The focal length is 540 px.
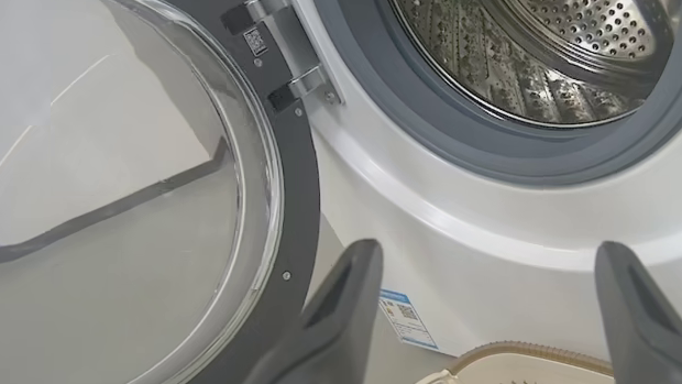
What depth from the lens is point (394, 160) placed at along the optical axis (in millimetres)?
545

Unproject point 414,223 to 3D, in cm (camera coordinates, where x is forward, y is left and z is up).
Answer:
(55.6, -7.3, -3.3)

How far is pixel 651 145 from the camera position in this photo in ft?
1.129

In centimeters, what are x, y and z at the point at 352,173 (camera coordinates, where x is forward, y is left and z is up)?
(57.5, -1.2, 1.9)

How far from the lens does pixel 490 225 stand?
506mm

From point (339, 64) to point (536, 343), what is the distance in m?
0.324

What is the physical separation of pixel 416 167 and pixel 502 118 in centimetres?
9.7

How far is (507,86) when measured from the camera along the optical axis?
0.689m

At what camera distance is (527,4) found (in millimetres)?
732

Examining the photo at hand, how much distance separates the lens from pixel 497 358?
1.706 ft

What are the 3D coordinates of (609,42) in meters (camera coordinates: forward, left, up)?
(0.665, -0.349, 0.201)

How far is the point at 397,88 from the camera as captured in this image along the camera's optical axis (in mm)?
500

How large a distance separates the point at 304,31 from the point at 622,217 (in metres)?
0.324

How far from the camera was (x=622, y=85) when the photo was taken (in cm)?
66.2

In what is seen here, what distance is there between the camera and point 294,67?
0.531 meters
